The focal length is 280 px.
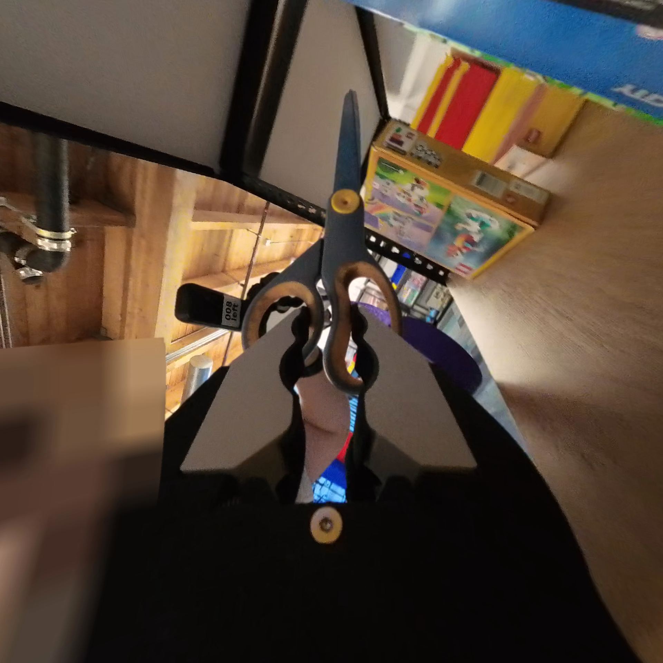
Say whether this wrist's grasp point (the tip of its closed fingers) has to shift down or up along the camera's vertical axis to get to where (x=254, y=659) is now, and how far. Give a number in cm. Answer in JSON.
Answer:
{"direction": "down", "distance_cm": 5.7}

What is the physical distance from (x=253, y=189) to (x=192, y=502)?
730mm

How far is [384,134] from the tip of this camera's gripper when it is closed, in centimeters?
26.3

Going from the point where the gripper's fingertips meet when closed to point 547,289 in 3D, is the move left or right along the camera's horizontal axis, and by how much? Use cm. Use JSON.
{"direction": "right", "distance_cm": 16.3}

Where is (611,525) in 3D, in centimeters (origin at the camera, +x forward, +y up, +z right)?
(9.5, -6.6, 9.6)

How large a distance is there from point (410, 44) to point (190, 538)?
4.807 ft

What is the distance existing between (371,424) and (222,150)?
0.775 m

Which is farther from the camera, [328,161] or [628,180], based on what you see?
[328,161]

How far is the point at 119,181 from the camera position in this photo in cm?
201.7

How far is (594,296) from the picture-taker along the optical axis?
0.518 feet

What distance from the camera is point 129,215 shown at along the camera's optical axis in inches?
80.19

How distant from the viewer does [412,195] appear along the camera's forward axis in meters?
0.334

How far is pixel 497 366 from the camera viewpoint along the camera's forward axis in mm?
219

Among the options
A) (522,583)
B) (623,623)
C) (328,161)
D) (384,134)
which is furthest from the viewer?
(328,161)

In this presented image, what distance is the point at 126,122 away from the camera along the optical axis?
43.9 centimetres

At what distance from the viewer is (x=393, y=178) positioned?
0.325 m

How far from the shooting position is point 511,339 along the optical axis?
0.721 feet

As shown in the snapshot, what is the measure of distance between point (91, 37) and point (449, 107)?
1018 millimetres

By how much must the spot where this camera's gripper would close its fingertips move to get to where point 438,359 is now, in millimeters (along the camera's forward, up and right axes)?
(82, -37, 92)

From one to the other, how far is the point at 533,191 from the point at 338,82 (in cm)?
101.4

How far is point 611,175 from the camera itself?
203mm

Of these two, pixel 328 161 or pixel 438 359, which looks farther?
pixel 328 161

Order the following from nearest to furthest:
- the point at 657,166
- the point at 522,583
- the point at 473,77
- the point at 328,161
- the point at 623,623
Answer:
the point at 522,583, the point at 623,623, the point at 657,166, the point at 473,77, the point at 328,161

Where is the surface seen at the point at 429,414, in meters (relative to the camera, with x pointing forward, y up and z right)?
(0.076, -0.023, 0.027)

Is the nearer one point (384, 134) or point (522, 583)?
point (522, 583)

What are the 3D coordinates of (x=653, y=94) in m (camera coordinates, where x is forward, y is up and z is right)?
(0.127, 0.108, 0.147)

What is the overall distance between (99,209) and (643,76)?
2.636 meters
